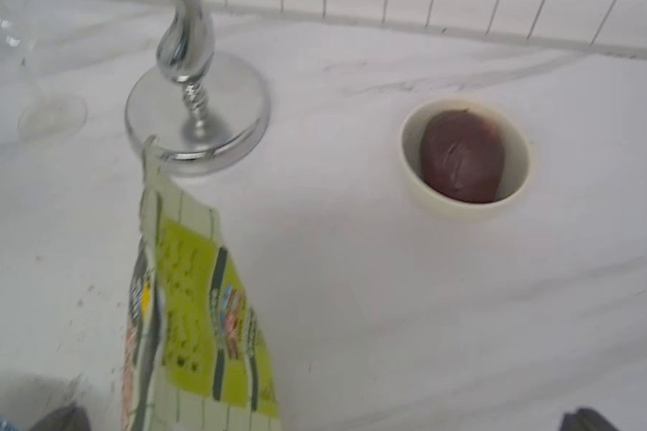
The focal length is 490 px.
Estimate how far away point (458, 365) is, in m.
0.372
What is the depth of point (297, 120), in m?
0.518
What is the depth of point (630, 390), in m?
0.363
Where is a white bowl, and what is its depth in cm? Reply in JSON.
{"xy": [433, 201], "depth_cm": 39.9}
